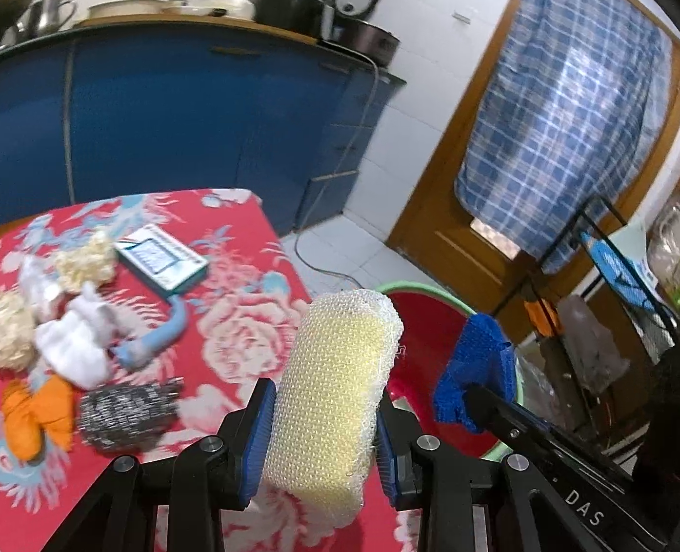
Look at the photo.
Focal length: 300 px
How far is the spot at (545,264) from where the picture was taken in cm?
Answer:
107.2 cm
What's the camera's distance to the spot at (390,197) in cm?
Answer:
144.1 cm
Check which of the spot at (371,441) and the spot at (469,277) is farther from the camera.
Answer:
the spot at (469,277)
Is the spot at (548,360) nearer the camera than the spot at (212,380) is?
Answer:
no
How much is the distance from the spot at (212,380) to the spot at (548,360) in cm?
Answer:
61.8 cm
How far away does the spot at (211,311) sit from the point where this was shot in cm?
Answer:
23.7 cm
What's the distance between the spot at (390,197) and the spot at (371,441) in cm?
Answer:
144.3 cm
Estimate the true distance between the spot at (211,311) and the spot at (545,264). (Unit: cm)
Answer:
129.4 cm
